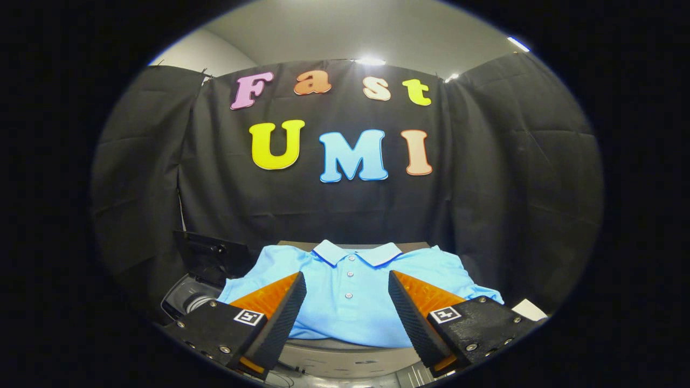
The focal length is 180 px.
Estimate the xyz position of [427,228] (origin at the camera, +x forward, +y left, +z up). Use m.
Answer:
(0.950, -0.449, -0.181)

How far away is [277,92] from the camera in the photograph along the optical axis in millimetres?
818

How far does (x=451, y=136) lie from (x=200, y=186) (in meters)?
1.50

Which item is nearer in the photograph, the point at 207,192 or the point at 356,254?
the point at 356,254

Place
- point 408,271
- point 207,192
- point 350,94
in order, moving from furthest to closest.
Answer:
point 350,94 > point 207,192 > point 408,271

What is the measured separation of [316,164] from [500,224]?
3.215 ft

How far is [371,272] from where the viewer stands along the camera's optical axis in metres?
0.26

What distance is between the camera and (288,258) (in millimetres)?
295

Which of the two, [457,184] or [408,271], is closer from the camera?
[408,271]

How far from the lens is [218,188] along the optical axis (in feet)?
2.59

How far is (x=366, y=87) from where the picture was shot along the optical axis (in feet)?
2.87

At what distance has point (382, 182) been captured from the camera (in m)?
0.92

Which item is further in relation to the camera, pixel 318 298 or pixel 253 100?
pixel 253 100

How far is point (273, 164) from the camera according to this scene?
87.9 cm

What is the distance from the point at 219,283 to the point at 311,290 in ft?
1.44

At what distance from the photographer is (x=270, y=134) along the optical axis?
0.86 m

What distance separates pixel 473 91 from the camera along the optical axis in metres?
0.61

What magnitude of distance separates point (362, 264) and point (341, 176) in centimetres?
69.3

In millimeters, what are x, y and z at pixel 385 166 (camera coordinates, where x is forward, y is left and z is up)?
(910, -187, 213)

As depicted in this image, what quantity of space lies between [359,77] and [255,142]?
2.596 feet

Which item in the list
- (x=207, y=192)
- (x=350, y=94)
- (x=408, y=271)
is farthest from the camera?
(x=350, y=94)

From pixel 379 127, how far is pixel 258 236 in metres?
0.98

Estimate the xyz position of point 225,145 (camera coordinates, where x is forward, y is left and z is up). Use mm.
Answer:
(784, 720, 367)
